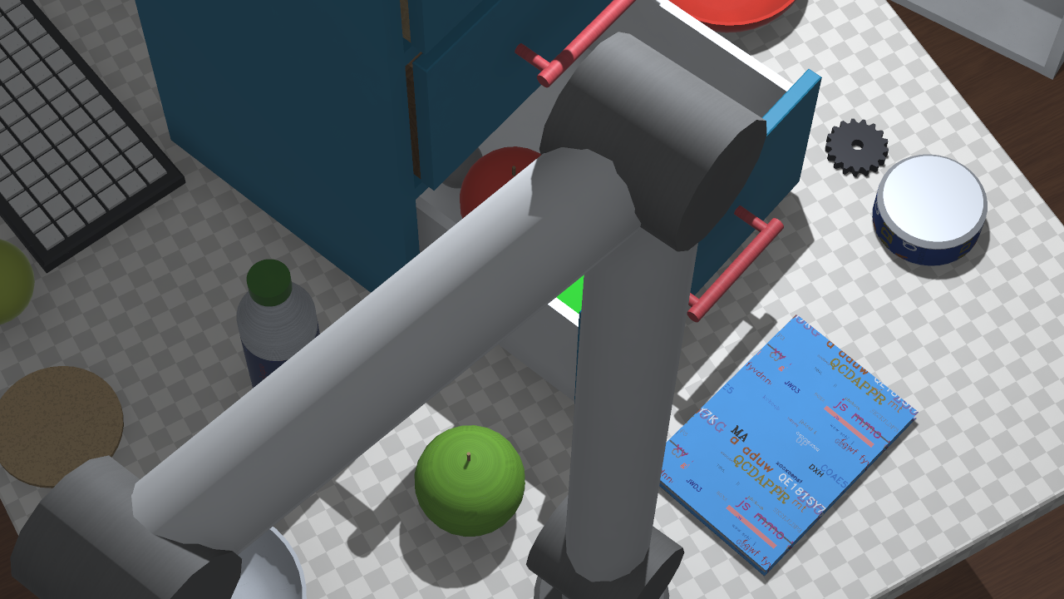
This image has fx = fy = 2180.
Depth estimate for the book at (781, 443), please.
[A] 1.60 metres [B] 0.90 metres
Answer: [A]
If I'm looking through this camera, how far away is the gear at (852, 156)?
[A] 1.72 metres [B] 0.86 metres
Answer: [A]
What's the distance from my viewpoint to the spot at pixel (591, 561)?
[A] 0.88 metres [B] 2.23 metres [C] 1.40 metres
Answer: [C]
What's the distance to the coaster at (57, 423) from the camera position?
[A] 1.61 metres [B] 2.51 metres
Answer: [A]
What's the length of the vector from the coaster at (57, 423) to the book at (781, 443)?
[A] 1.72 metres [B] 0.54 metres [C] 0.30 metres [D] 0.96 metres
Answer: [B]
How far off is the can at (929, 210) from whoever took this picture?
[A] 1.67 metres [B] 0.82 metres
Answer: [A]
From this vantage point, how far off is the spot at pixel (857, 548)?
[A] 4.53 metres [B] 1.58 metres [C] 2.67 metres [D] 0.93 metres
Answer: [B]
